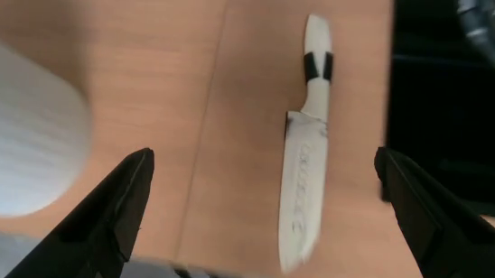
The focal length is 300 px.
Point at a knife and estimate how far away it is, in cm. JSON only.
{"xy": [304, 180], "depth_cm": 31.2}
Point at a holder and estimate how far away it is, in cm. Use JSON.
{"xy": [11, 135], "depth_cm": 24.9}
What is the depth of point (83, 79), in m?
0.38
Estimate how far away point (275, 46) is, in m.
0.37
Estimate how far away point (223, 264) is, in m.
0.31
